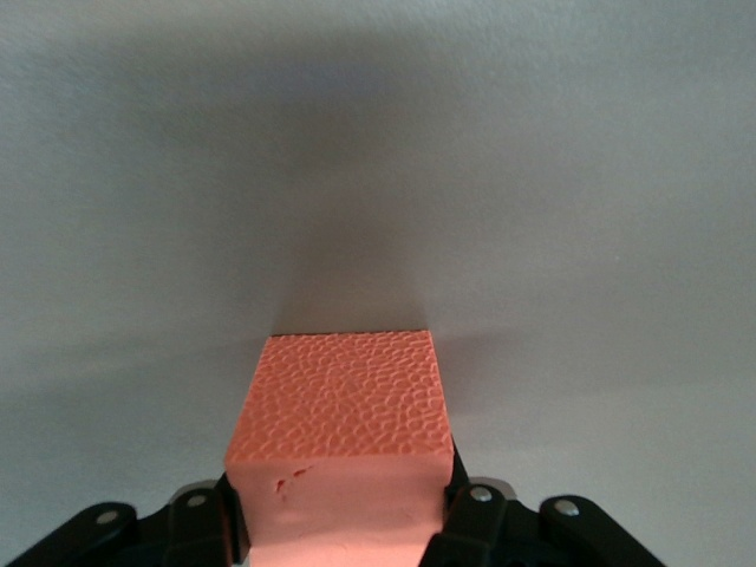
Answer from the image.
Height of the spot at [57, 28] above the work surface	0.0 centimetres
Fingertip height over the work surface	2.3 centimetres
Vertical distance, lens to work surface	14.3 centimetres
